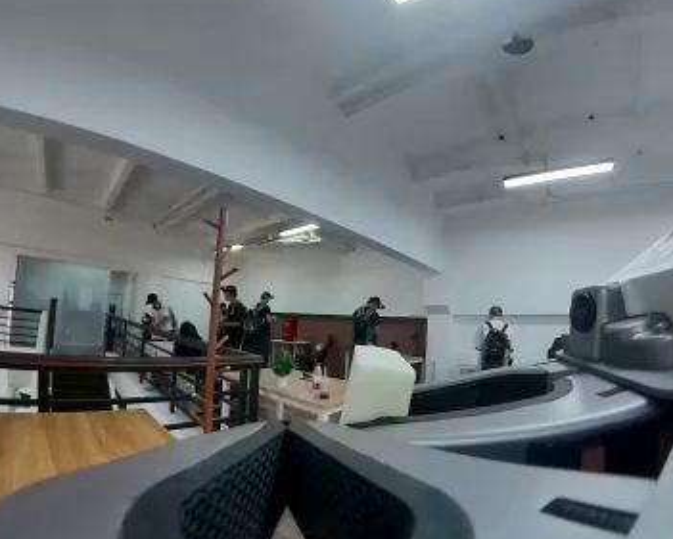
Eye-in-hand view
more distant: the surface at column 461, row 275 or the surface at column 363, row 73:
the surface at column 461, row 275
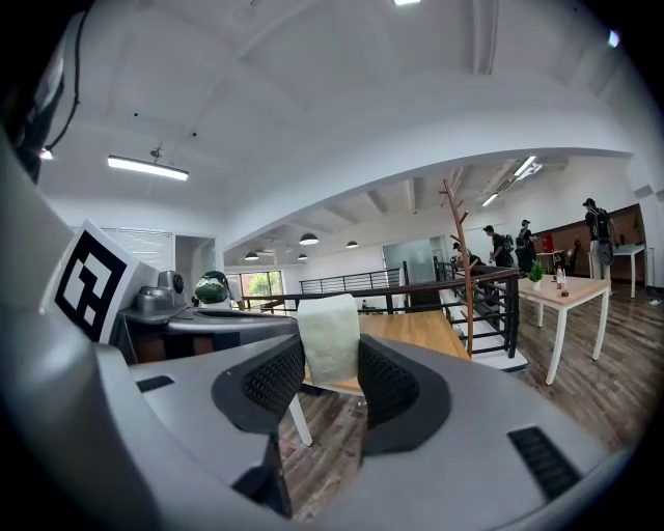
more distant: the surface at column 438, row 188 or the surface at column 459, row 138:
the surface at column 438, row 188
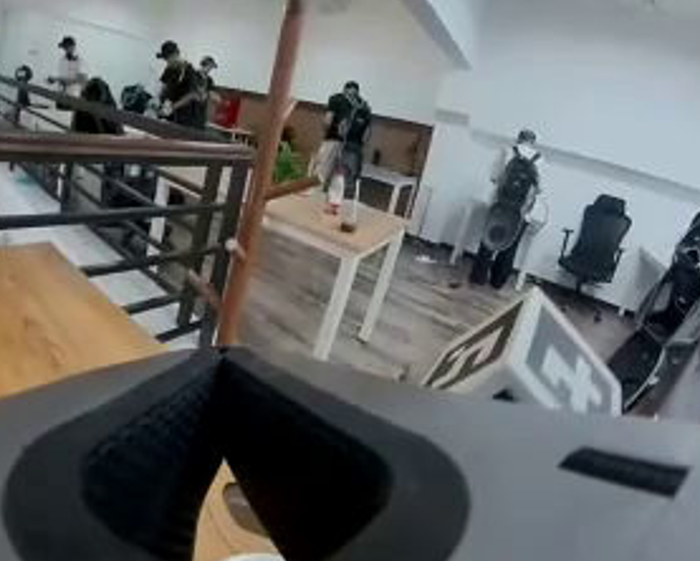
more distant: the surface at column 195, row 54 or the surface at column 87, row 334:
the surface at column 195, row 54
